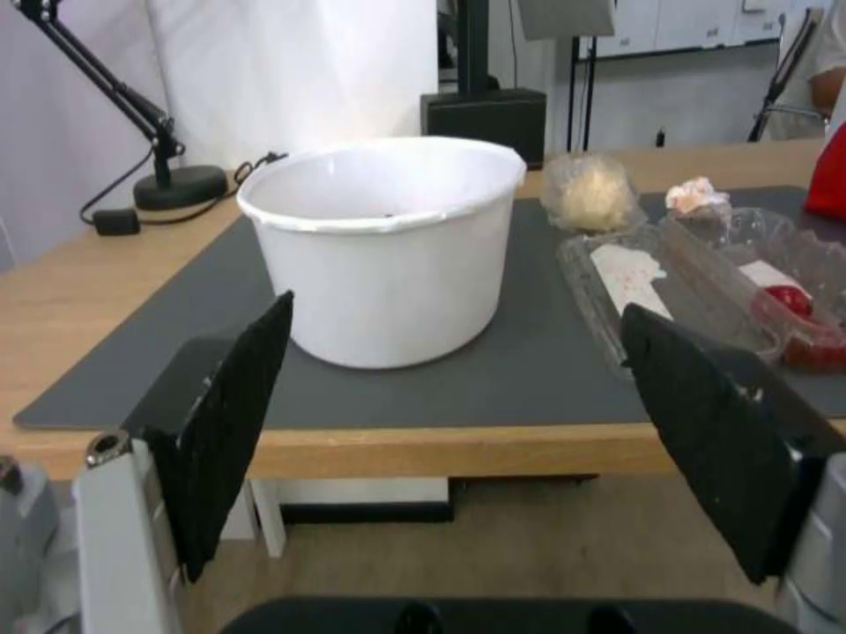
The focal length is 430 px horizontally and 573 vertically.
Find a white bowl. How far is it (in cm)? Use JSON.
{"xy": [383, 232], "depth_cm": 25.4}
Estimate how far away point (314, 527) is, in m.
1.223
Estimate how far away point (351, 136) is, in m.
0.867
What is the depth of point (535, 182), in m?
0.686
